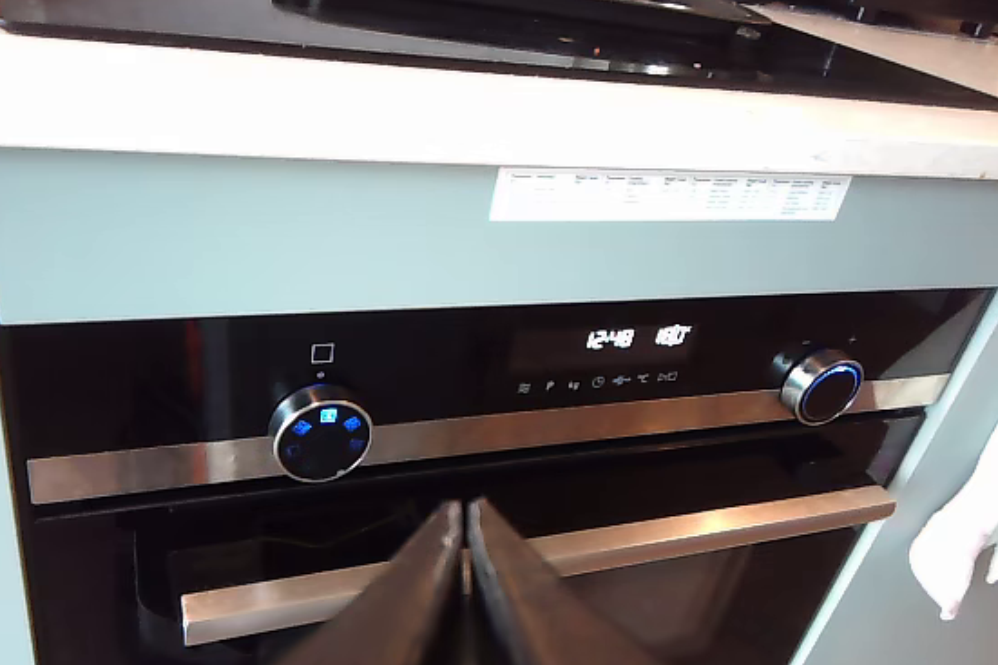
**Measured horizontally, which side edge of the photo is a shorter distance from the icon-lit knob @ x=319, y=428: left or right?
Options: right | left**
left

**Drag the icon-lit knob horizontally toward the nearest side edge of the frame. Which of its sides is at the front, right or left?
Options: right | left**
left

